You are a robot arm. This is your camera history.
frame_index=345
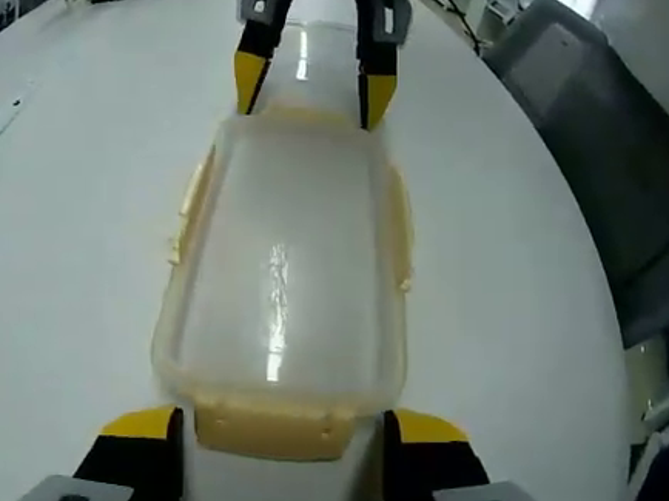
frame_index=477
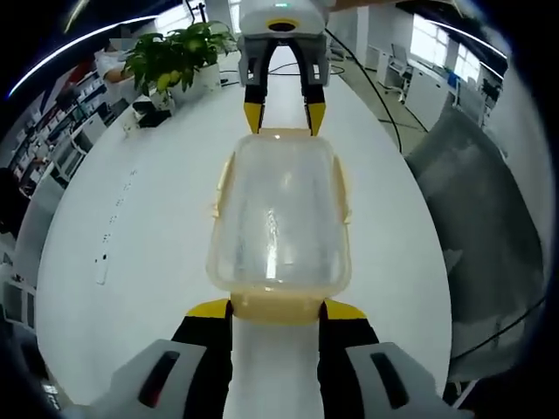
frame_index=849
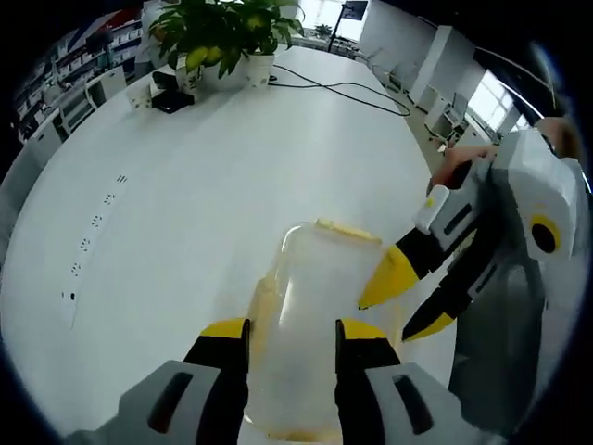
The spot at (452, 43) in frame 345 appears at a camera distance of 40.6 centimetres.
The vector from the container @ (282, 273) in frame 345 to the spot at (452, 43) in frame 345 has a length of 46.6 centimetres.
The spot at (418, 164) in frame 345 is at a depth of 22.1 centimetres.
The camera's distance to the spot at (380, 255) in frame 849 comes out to 24.3 centimetres.
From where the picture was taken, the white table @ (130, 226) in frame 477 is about 25.9 centimetres away.
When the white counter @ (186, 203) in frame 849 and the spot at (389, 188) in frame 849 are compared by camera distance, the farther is the spot at (389, 188) in frame 849.
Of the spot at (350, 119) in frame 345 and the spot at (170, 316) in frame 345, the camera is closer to the spot at (170, 316) in frame 345.
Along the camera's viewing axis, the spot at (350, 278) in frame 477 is 19.8 centimetres out.
